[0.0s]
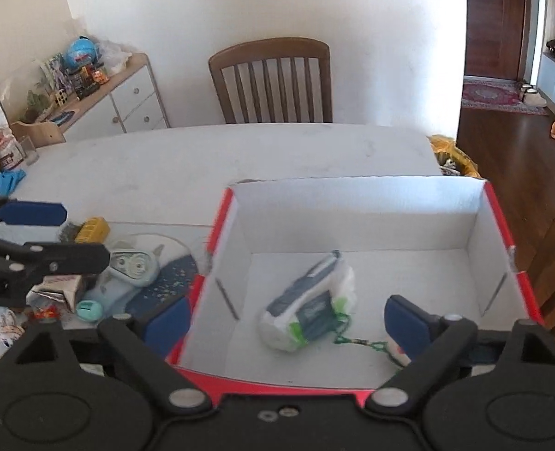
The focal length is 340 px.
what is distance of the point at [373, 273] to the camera ~0.386 meters
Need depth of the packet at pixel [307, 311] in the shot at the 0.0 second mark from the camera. ~0.315 meters
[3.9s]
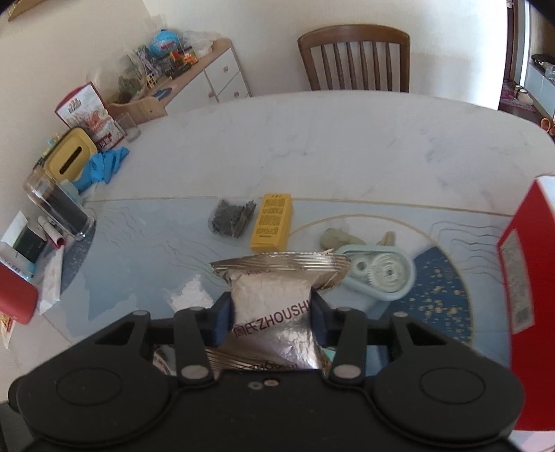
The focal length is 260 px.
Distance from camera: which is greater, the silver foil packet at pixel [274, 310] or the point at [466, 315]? the point at [466, 315]
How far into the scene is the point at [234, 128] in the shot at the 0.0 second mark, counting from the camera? ~0.701 meters
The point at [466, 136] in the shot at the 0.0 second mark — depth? ~1.875 meters
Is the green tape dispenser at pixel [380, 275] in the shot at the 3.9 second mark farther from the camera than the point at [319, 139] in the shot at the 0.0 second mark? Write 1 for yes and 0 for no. 0
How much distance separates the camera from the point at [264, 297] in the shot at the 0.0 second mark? ~0.389 meters
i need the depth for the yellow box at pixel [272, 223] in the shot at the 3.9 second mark ~0.282 meters
